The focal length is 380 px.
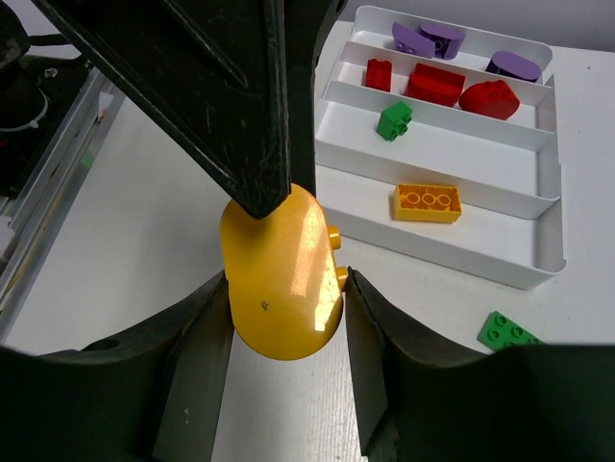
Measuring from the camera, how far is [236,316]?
12.4 centimetres

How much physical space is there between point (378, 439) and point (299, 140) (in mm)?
128

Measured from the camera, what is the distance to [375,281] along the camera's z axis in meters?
0.362

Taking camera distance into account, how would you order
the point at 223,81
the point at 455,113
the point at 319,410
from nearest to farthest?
the point at 223,81 → the point at 319,410 → the point at 455,113

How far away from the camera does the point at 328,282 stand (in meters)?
0.130

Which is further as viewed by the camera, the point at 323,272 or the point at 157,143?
the point at 157,143

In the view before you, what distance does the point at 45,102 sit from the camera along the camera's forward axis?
0.424 metres

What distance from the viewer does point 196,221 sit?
1.261 feet

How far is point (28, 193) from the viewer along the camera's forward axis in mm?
385

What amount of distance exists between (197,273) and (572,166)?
17.45 inches

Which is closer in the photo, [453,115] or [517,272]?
[517,272]

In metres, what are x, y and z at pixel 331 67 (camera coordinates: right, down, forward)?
(0.031, -0.226, 0.503)

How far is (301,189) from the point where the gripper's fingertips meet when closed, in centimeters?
3.6

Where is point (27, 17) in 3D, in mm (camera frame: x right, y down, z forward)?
(-388, -302, 516)

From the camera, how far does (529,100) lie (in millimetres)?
477

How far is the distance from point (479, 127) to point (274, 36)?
1.344 feet

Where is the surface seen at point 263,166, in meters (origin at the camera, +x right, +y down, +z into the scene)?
(-0.012, -0.019, 0.103)

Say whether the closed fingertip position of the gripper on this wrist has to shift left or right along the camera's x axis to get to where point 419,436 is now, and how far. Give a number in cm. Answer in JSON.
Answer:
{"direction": "right", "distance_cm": 2.5}

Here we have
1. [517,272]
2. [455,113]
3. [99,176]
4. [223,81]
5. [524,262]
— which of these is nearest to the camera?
[223,81]

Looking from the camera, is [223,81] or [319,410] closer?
[223,81]

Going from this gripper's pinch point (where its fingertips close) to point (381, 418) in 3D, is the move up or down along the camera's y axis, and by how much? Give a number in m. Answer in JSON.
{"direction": "down", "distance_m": 0.023}

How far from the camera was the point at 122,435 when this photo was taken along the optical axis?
2.43 inches

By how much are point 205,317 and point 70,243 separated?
1.106 ft

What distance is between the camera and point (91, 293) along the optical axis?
0.344 m

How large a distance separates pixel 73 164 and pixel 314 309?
40.7 centimetres

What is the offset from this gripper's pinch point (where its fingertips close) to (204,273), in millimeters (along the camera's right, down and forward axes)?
(-92, 19, 209)
